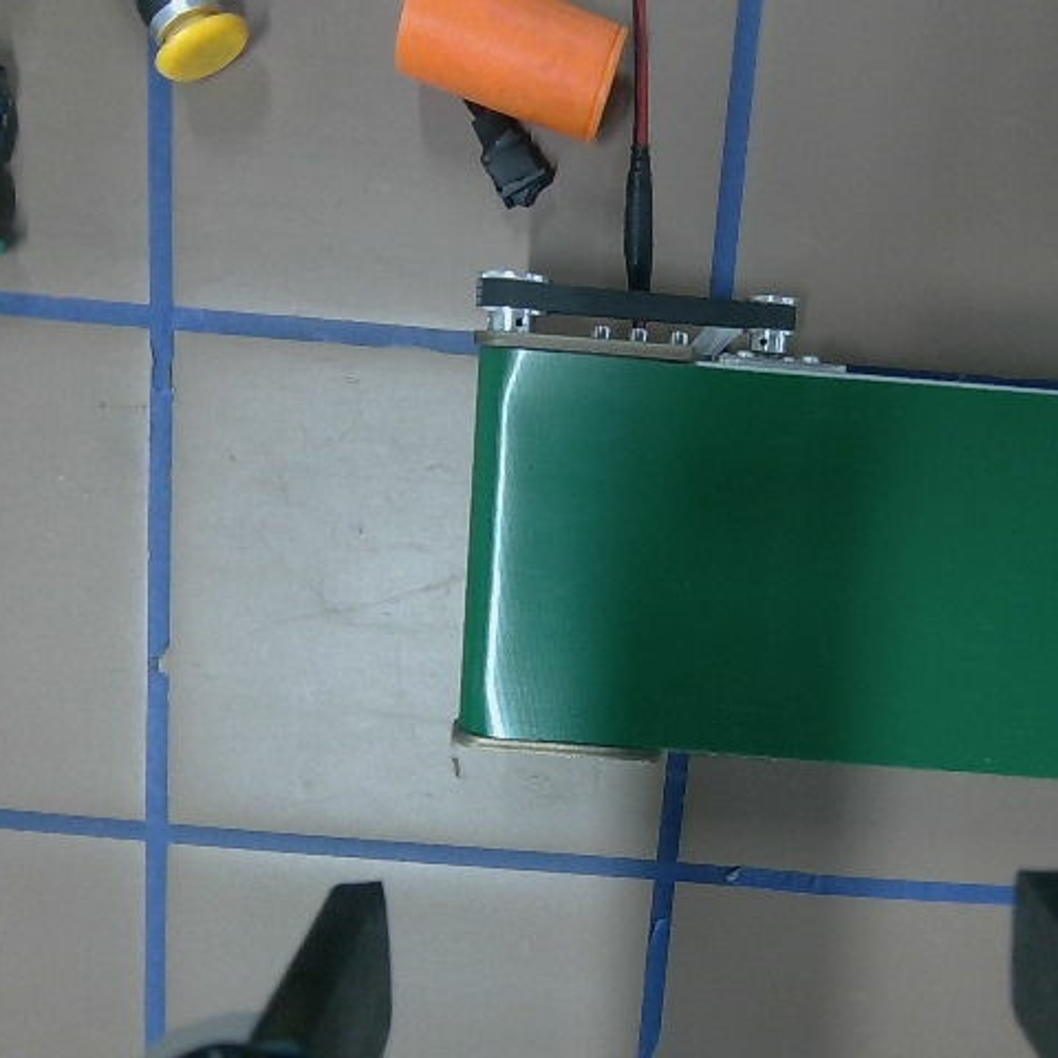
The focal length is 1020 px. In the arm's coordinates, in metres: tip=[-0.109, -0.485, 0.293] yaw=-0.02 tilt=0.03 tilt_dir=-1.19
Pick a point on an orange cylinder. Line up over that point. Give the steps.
Orange cylinder: pixel (534, 60)
Where the gripper would land: (641, 597)
Offset right in the picture ≈ -0.035 m
Offset up in the picture ≈ 0.200 m
Picture right, in the arm's axes = (cos(yaw), sin(yaw)) = (cos(-0.02), sin(-0.02)) = (1.000, -0.020)
Picture up, in the arm's axes = (-sin(yaw), cos(yaw)) = (0.020, 1.000)
Move = offset right × picture right + offset up × picture up = -0.035 × (1.000, -0.020) + 0.200 × (0.020, 1.000) = (-0.031, 0.201) m
Target = tip + move = (-0.109, -0.485) + (-0.031, 0.201) = (-0.140, -0.284) m
Length of the move = √((-0.031)² + 0.201²) = 0.203 m
Lined up already (within 0.02 m)? 0.203 ≥ 0.02, so no
